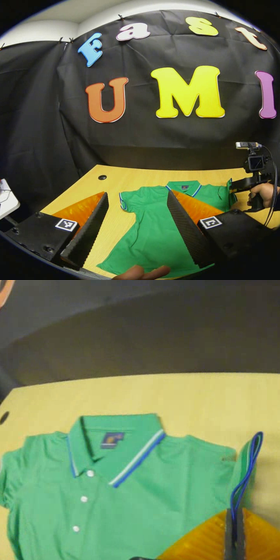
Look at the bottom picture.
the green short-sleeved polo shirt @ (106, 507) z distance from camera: 24.3 centimeters
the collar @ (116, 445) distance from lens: 30.7 centimeters
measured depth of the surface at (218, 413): 28.2 centimeters
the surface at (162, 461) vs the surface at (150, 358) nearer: The surface at (162, 461)
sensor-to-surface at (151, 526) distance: 20.2 centimeters
